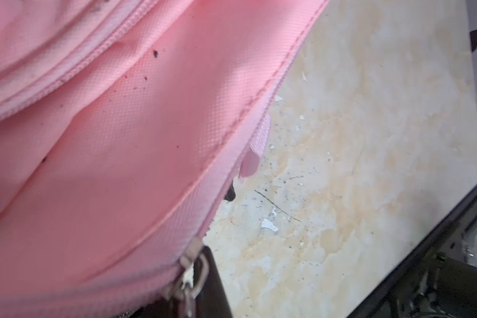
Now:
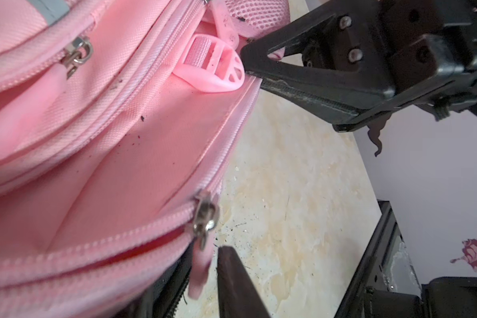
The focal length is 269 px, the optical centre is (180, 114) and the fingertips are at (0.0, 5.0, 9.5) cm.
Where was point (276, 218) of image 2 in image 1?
[341, 174]
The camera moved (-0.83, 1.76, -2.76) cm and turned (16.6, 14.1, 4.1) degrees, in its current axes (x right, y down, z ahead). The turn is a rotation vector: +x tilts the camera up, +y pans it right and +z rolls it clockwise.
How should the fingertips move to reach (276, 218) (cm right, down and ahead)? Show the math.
In image 1: (341, 174)
Lens distortion: small, but non-square pixels can throw off triangulation
Estimated depth ~ 31.8 cm
Right of the camera ~ 11.4 cm
Down from the camera ~ 11.6 cm
Offset = (right, down, depth) - fingertips = (11.4, 11.6, 31.8) - (0.0, 5.0, 9.5) = (11.4, 6.6, 22.3) cm
Between the fingers? no
